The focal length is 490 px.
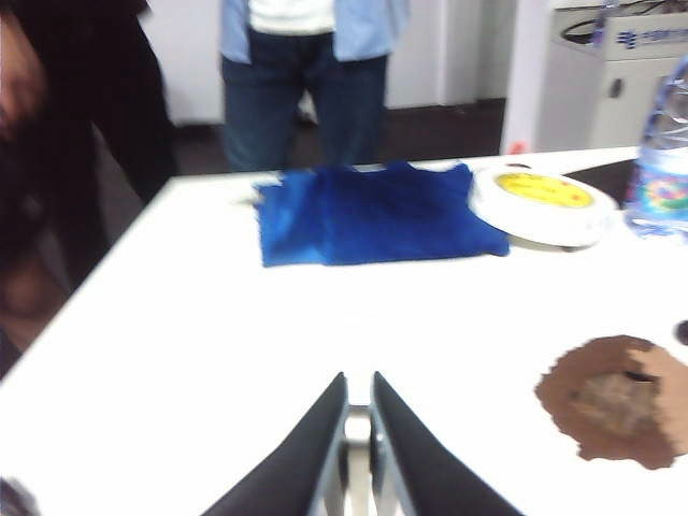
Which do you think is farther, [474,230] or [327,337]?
[474,230]

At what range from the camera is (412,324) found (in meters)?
0.321

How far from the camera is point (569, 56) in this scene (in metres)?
1.565

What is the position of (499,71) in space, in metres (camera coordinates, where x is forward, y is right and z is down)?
(2.749, 0.836, -1.038)

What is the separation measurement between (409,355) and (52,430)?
0.202 metres

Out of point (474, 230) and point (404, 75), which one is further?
point (404, 75)

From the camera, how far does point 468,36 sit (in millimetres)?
2694

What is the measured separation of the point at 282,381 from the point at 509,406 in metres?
0.127

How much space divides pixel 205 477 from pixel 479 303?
0.666ft

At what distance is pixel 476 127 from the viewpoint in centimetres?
267.9

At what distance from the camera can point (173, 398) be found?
0.280m

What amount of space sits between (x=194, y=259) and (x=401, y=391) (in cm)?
23.1

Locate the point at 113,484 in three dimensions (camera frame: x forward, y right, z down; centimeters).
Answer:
(23.4, -11.3, 10.8)

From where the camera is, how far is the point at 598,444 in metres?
0.241

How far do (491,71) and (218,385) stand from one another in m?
2.850

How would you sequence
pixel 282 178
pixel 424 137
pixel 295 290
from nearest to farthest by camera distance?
pixel 295 290, pixel 282 178, pixel 424 137

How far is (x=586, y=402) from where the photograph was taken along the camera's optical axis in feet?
0.863

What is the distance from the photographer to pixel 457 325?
0.319 m

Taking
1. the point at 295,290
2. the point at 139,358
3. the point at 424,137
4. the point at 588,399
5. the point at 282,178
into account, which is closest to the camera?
the point at 588,399

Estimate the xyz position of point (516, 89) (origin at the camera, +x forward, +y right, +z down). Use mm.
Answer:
(1953, 662, -665)

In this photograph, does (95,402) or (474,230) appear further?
(474,230)

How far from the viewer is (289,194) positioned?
1.685 ft

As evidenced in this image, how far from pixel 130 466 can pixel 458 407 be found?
6.63 inches
